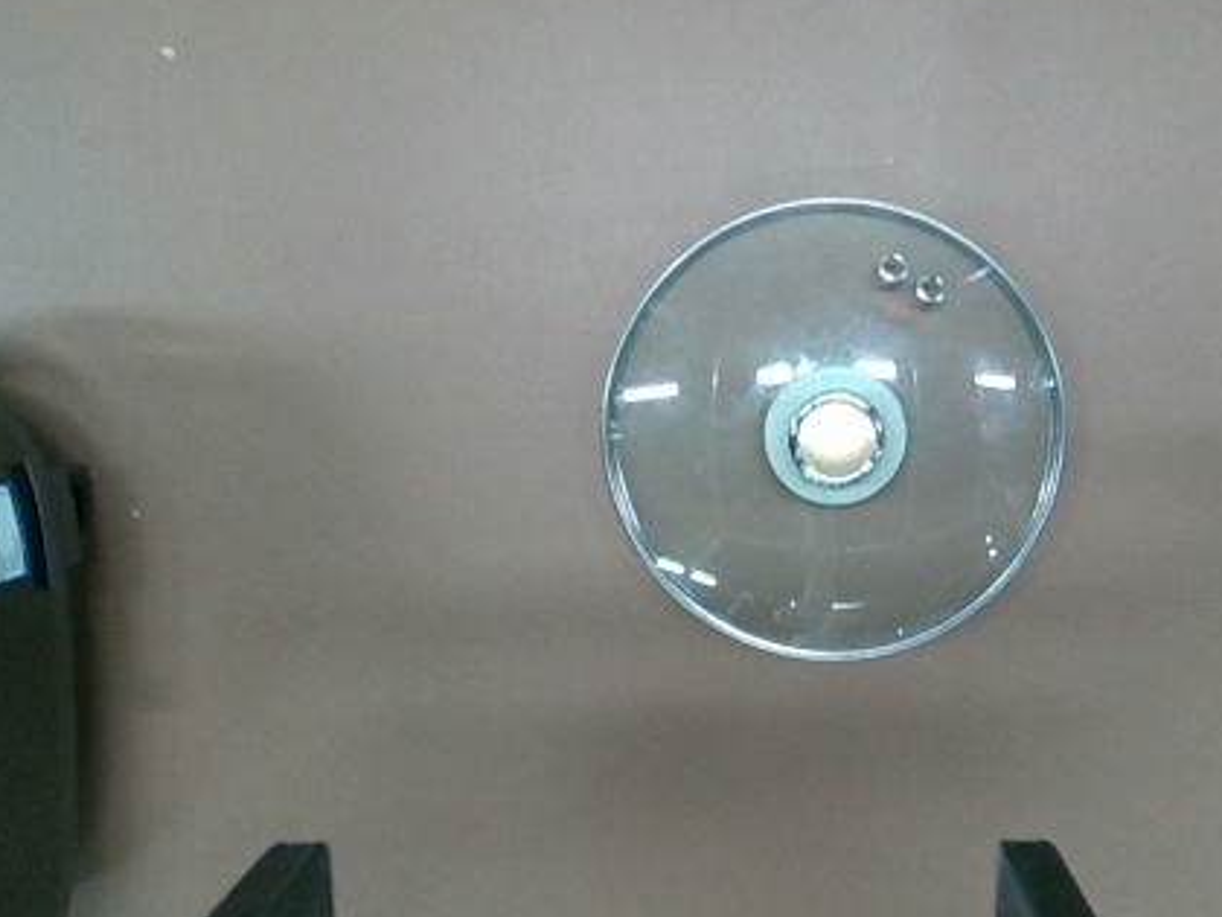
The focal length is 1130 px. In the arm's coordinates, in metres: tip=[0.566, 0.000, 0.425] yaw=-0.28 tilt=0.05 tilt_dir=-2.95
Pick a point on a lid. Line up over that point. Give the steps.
Lid: pixel (836, 411)
Going straight down, the gripper lands at: (755, 469)
Offset right in the picture ≈ 0.041 m
Offset up in the picture ≈ 0.034 m
Picture right, in the arm's axes = (cos(yaw), sin(yaw)) = (cos(-0.28), sin(-0.28)) = (0.961, -0.276)
Picture up, in the arm's axes = (-sin(yaw), cos(yaw)) = (0.276, 0.961)
Move = offset right · picture right + offset up · picture up = 0.041 · (0.961, -0.276) + 0.034 · (0.276, 0.961) = (0.049, 0.021) m
Target = tip + move = (0.566, 0.000) + (0.049, 0.021) = (0.615, 0.021) m
Distance to move = √(0.049² + 0.021²) = 0.053 m
Lined up before moving (within 0.02 m)? 0.053 ≥ 0.02, so no
